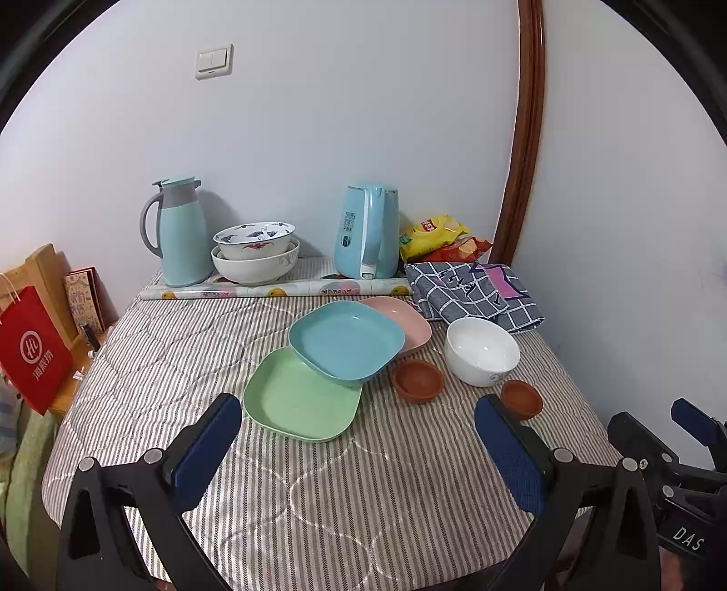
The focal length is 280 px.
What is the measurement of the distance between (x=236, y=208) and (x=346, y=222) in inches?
11.19

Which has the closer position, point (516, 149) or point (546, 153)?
point (546, 153)

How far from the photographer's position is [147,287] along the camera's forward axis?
1.691ft

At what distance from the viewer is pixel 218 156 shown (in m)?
0.517

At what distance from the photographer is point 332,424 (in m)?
0.320

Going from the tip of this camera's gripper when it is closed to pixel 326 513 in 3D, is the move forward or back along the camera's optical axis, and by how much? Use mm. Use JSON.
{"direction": "forward", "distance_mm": 104}

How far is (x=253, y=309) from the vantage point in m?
0.503

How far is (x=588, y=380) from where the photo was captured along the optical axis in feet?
1.527

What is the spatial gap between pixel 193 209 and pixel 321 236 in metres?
0.324

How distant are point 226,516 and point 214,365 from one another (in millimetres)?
232

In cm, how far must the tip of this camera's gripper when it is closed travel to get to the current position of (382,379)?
27.2

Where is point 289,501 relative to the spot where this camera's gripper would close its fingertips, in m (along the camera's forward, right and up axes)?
(0.111, -0.074, -0.160)

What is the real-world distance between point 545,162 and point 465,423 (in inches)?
26.67

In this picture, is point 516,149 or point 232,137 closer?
point 232,137

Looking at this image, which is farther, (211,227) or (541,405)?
(211,227)

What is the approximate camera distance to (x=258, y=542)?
196mm

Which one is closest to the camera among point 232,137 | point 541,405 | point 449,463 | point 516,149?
point 449,463

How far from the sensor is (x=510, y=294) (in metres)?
0.537

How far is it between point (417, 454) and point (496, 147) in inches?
30.01

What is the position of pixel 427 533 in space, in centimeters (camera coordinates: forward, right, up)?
(21.9, 7.1, -22.5)

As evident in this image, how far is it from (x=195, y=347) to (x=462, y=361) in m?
0.414

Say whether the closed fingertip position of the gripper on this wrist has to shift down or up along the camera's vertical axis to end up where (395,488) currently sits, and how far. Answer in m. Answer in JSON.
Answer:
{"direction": "down", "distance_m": 0.154}

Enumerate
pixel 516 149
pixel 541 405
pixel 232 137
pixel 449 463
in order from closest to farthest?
pixel 449 463
pixel 541 405
pixel 232 137
pixel 516 149

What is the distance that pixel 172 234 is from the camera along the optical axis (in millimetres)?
473

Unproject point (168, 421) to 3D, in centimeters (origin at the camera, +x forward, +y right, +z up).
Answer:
(29.0, -25.4, -14.0)

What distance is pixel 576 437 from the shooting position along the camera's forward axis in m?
0.304

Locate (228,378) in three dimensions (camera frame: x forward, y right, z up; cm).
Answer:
(36.6, -18.8, -9.0)
